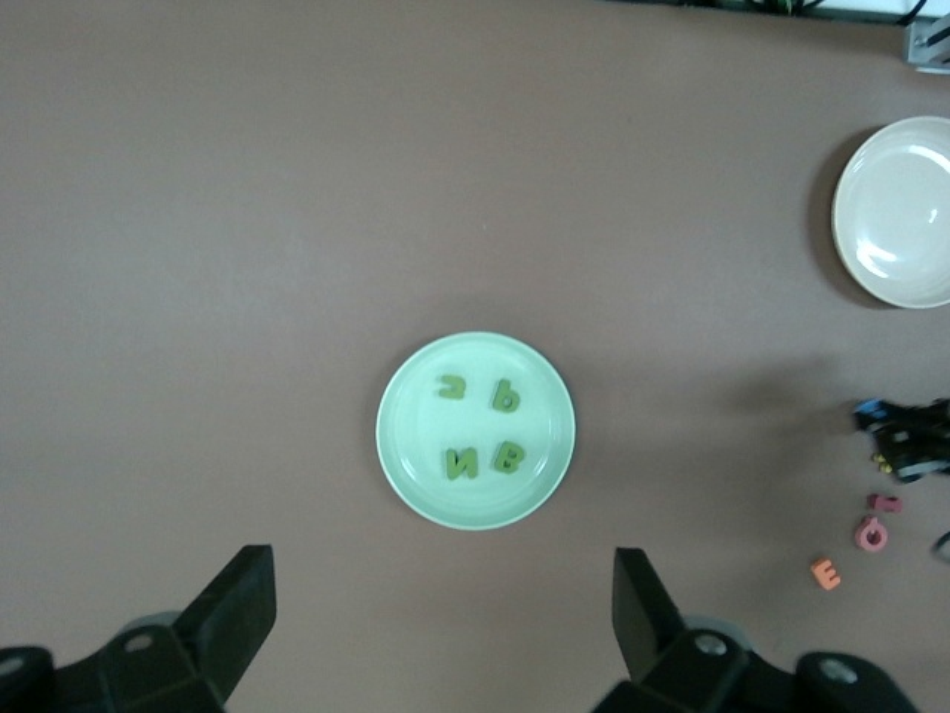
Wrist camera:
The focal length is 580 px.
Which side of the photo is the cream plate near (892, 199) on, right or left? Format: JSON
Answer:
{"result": "right"}
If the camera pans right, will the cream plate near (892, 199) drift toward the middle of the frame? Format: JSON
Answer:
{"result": "yes"}
